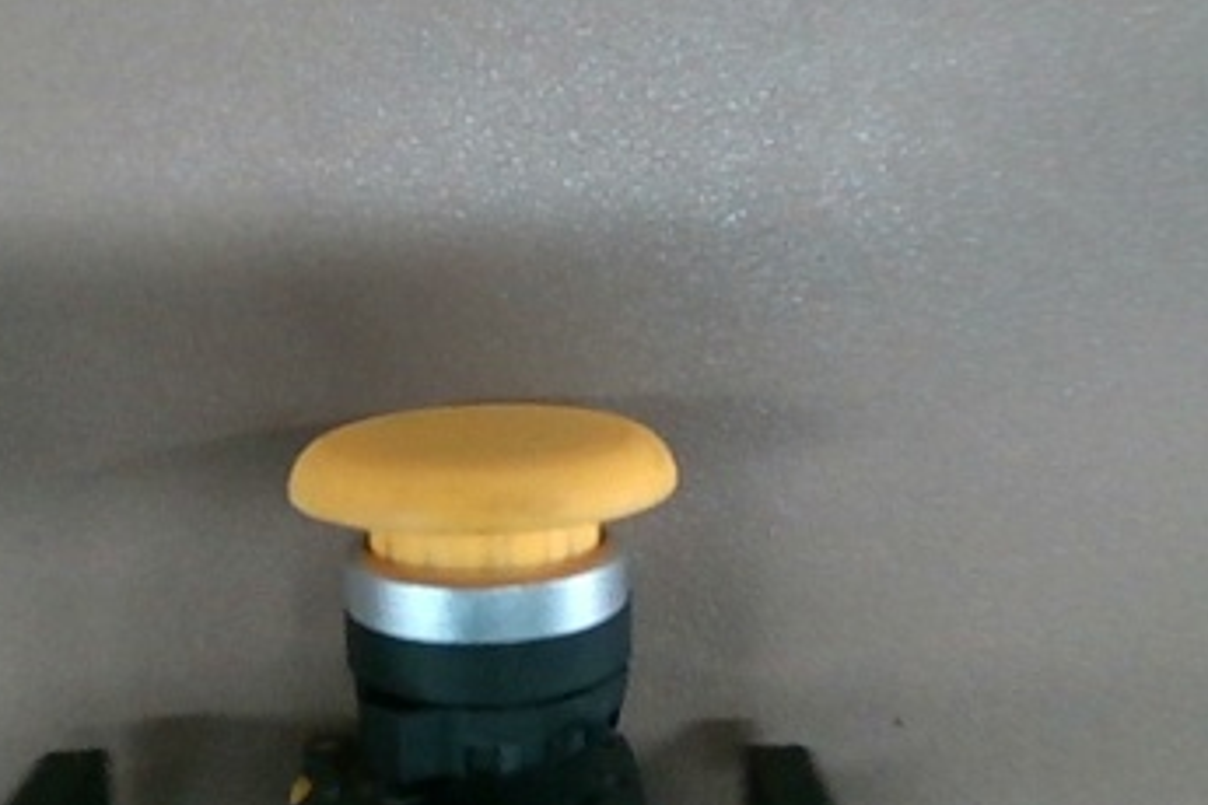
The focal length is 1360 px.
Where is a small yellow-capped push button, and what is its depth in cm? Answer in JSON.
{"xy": [481, 491], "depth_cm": 13.4}
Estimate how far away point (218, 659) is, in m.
0.157
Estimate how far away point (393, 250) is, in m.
0.156
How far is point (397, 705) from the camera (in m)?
0.136
